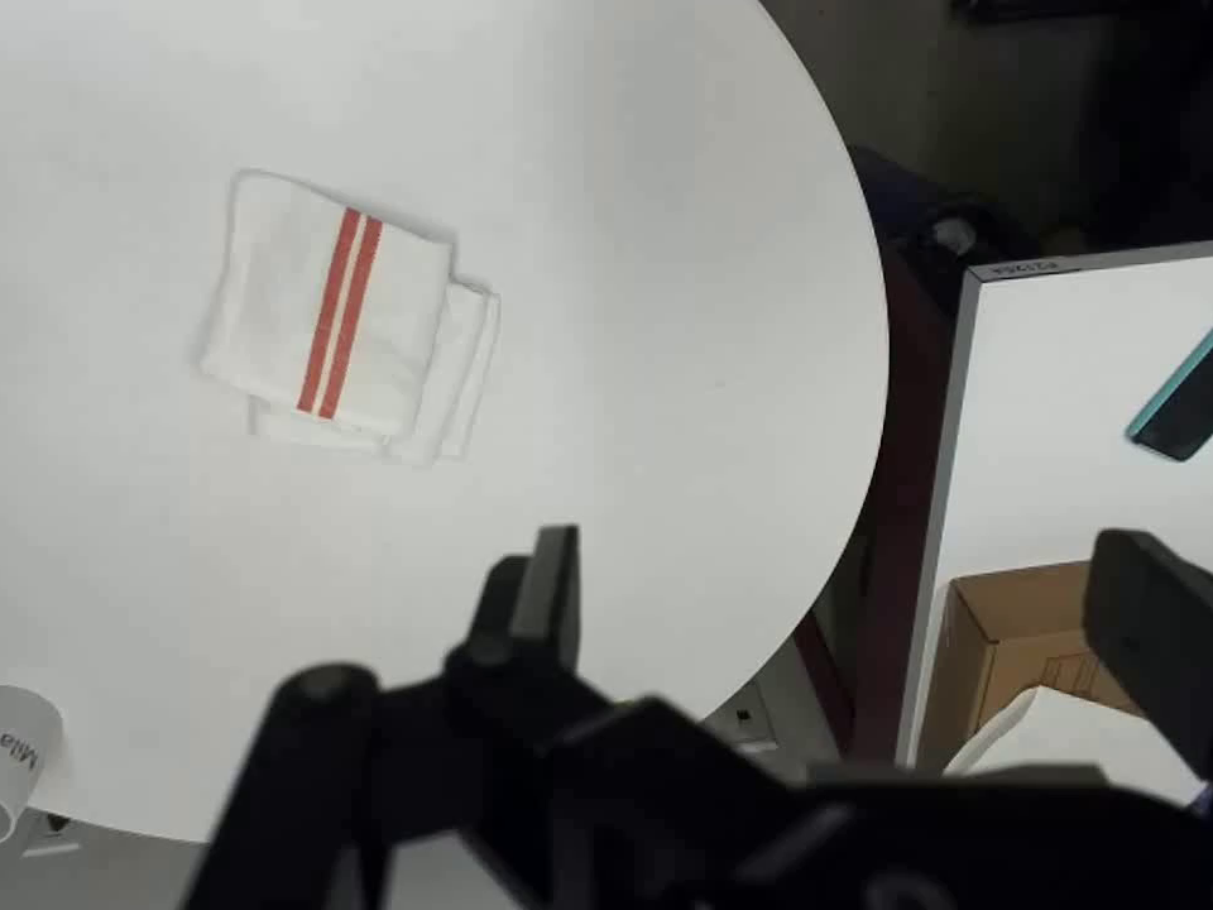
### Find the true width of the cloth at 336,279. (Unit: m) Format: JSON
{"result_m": 0.136}

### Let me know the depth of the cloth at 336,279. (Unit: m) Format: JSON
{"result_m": 0.596}

